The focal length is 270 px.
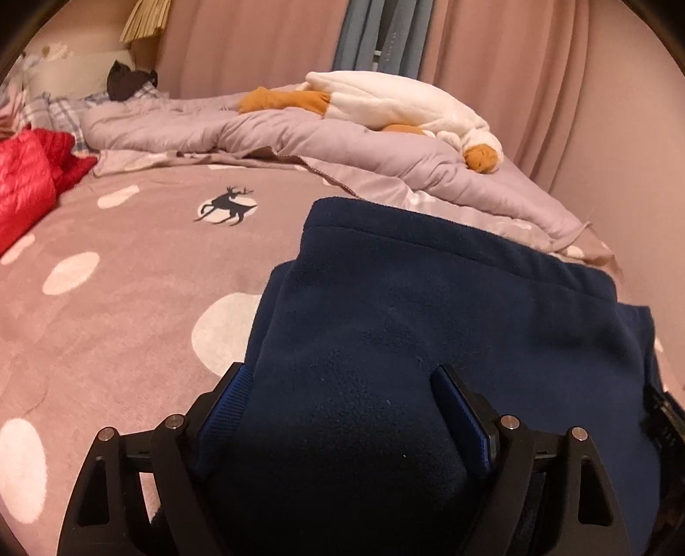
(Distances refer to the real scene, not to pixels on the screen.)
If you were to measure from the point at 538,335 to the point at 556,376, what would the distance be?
29 mm

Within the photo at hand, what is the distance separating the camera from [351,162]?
38.4 centimetres

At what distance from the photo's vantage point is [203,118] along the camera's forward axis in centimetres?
54.1

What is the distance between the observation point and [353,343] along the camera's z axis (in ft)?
0.342

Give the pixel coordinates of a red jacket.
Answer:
(21, 188)

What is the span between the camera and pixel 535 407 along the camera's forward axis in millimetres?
104

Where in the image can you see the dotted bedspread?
(104, 302)

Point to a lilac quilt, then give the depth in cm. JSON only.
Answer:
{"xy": [301, 144], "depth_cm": 38.7}

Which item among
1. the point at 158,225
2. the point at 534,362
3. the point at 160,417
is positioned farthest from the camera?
the point at 158,225

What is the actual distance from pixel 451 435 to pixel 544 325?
10.1 cm

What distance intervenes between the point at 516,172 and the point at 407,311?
92.6 cm

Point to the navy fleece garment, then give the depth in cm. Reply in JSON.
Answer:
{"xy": [433, 311], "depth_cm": 12.6}

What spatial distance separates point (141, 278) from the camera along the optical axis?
0.531 ft

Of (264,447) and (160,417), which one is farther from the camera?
(160,417)

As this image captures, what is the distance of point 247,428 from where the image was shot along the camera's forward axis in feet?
0.264

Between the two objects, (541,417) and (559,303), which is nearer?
(541,417)

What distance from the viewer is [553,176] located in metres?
1.020

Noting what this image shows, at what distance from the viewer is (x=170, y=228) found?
22.1 cm

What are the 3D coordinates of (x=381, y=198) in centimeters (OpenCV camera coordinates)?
(5.1, -10.6, 34.8)

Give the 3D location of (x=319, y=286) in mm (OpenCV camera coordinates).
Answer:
(-11, 4, 124)

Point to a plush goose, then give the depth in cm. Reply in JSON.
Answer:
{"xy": [398, 100], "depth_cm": 50.4}

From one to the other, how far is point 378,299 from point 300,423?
0.065m
